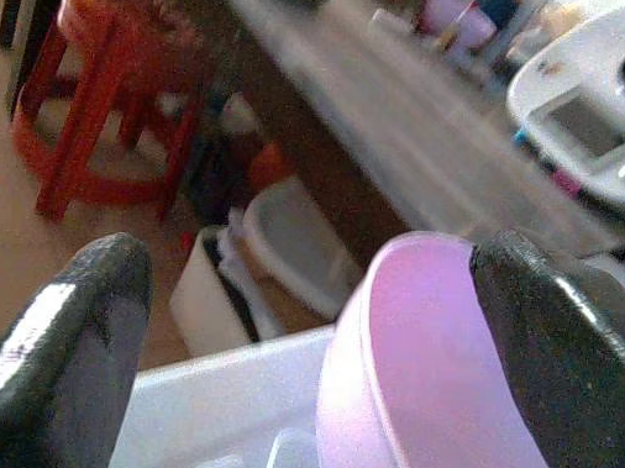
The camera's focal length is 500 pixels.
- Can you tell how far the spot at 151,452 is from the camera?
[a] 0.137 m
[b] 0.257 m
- [a]
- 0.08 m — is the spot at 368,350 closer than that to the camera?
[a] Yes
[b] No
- [b]
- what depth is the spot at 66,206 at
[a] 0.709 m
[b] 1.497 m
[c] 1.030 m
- [c]
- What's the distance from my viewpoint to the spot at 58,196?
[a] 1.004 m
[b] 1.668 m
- [a]
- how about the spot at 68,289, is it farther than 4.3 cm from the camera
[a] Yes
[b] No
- [a]
